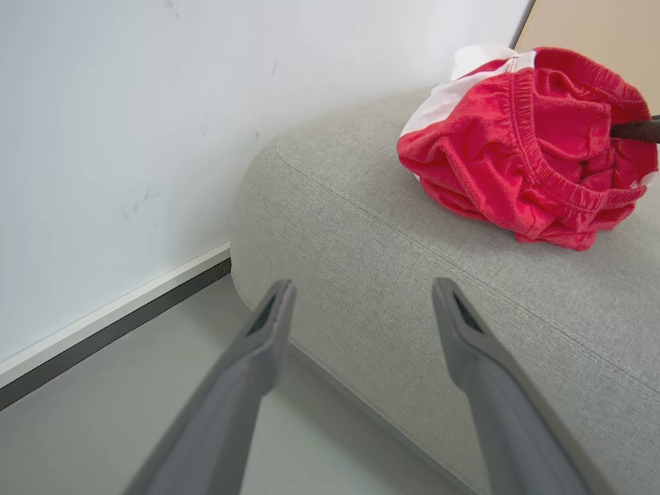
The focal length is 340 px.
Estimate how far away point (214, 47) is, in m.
0.39
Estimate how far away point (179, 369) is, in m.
0.50
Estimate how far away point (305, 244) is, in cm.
35.2
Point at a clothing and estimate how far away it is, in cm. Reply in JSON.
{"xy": [513, 157], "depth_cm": 26.1}
